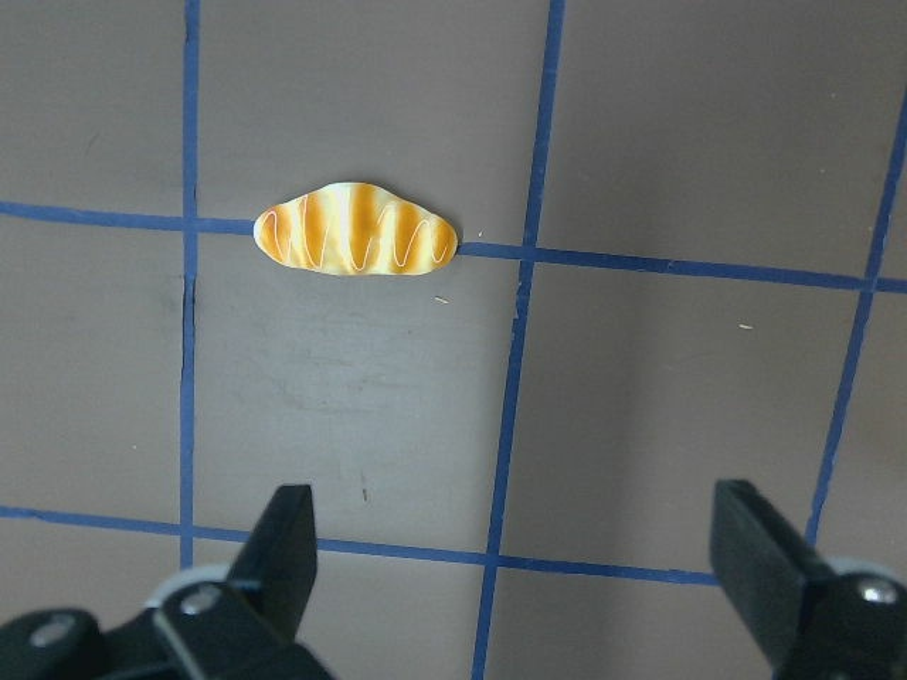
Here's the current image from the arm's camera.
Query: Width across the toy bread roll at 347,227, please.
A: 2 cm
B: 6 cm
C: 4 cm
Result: B
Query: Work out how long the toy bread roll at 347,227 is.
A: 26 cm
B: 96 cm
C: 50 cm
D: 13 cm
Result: D
